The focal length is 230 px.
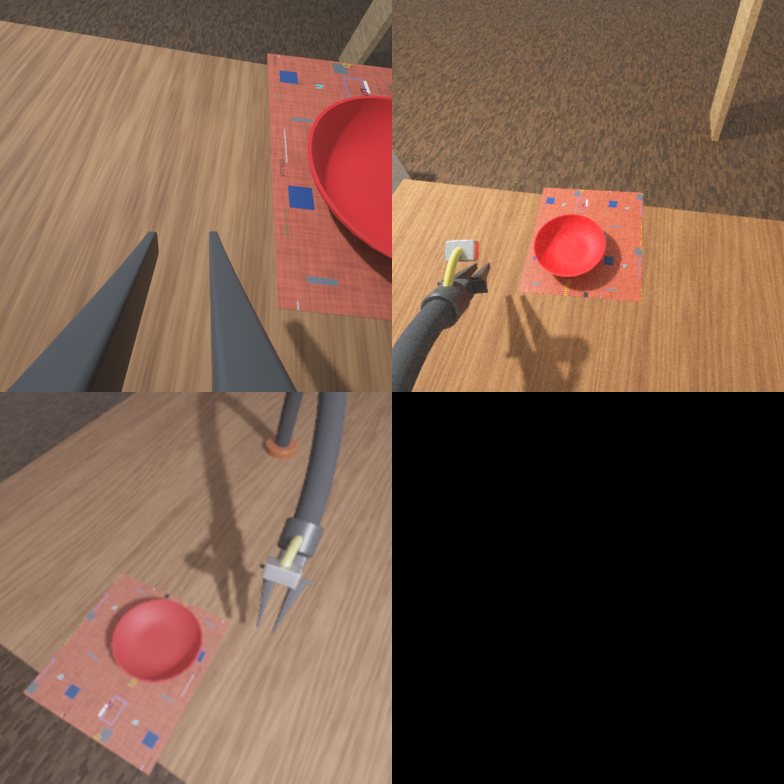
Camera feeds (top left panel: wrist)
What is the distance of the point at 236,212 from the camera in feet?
0.600

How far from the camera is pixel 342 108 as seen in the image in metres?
0.198

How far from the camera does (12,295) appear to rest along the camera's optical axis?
0.154 metres

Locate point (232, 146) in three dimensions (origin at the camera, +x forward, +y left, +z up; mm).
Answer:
(213, -36, 47)

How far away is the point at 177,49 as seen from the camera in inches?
55.61

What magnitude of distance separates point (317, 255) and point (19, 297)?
0.684 feet

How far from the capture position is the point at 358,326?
0.484 ft

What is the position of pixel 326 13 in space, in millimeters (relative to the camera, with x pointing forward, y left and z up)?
(1668, -994, 1385)

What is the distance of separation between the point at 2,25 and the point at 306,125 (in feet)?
1.245

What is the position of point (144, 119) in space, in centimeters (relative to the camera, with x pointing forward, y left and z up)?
(22.6, 5.0, 7.6)

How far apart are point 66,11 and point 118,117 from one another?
193.4 centimetres

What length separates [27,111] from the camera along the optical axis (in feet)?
0.742

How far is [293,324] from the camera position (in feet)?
0.485

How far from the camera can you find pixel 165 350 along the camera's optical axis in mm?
141

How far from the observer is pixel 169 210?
183mm

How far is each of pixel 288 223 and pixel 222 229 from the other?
5.4 cm

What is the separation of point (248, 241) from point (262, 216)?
0.080 ft
